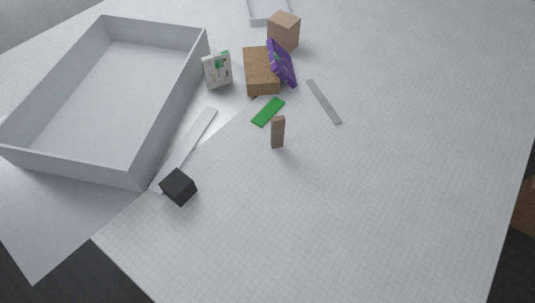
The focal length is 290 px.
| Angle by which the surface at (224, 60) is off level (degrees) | 90 |
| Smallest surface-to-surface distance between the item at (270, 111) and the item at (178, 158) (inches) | 3.0 |
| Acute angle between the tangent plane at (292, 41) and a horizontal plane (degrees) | 90 |
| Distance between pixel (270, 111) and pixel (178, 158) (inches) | 8.5 |
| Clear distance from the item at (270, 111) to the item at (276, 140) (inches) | 1.8 |
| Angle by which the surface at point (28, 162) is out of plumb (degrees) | 0 |
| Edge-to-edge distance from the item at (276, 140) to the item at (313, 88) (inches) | 4.8 |
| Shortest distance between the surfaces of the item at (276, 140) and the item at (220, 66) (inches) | 7.9 |
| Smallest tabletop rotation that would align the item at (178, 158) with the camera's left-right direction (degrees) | 68 |
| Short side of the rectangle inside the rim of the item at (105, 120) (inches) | 10.1 |
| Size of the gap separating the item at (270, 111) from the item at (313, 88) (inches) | 2.8 |
